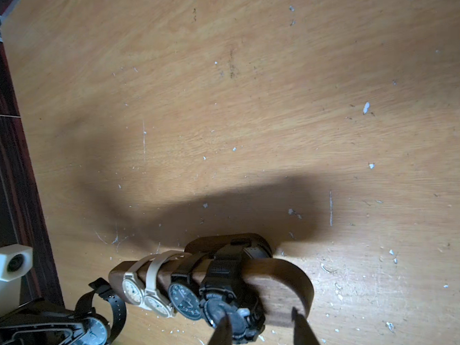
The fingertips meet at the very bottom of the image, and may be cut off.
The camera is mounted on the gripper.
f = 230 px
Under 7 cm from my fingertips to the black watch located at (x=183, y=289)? No
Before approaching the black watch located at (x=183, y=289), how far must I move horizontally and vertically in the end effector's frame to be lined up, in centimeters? left: 6.6 and down: 7.0
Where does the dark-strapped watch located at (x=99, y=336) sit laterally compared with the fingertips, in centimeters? left: 18.3
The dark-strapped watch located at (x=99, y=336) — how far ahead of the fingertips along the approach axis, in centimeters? 10.5
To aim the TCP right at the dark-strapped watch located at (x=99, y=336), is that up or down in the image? down
